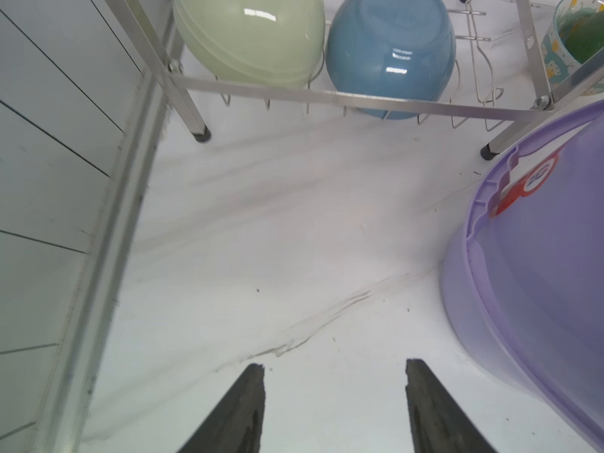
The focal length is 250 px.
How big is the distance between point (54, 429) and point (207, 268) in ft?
0.473

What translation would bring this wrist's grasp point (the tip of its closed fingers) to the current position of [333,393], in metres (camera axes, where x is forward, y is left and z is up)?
(0.111, -0.017, -0.077)

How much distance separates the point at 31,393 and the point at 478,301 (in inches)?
12.84

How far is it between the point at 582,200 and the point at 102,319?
1.071 feet

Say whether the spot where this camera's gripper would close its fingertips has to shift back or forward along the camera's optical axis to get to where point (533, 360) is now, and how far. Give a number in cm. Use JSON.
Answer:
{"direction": "forward", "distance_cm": 3.7}

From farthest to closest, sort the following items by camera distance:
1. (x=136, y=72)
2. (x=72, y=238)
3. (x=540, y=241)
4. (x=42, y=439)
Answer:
(x=136, y=72) > (x=72, y=238) > (x=42, y=439) > (x=540, y=241)

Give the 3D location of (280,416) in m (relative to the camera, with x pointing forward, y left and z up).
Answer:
(0.202, 0.016, -0.140)

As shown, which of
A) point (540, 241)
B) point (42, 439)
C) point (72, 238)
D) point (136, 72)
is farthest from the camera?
point (136, 72)

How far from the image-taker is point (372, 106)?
193 millimetres

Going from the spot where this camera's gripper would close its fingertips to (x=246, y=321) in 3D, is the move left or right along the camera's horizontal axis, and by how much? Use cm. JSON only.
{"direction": "left", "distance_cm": 5.5}

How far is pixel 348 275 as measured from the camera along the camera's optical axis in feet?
0.752

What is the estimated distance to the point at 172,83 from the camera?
19.1 centimetres

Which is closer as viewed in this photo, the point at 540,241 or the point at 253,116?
the point at 540,241

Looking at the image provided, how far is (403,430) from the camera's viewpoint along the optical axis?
0.654ft

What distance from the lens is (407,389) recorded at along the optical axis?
0.088 m

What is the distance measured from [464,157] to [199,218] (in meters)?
0.278

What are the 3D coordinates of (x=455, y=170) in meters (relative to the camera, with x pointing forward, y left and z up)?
(0.259, -0.166, 0.056)

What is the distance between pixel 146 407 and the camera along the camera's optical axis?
204 millimetres

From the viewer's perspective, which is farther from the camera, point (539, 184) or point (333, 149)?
point (333, 149)

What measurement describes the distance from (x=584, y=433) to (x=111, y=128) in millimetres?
410

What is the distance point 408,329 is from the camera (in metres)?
0.218

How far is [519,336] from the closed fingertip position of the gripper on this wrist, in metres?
0.128

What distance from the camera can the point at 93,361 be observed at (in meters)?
0.214

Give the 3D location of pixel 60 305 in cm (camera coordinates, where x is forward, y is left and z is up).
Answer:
(23.1, 19.8, -6.1)

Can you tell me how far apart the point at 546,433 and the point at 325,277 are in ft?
0.746

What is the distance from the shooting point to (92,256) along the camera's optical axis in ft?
0.813

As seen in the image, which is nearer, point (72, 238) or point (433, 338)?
point (433, 338)
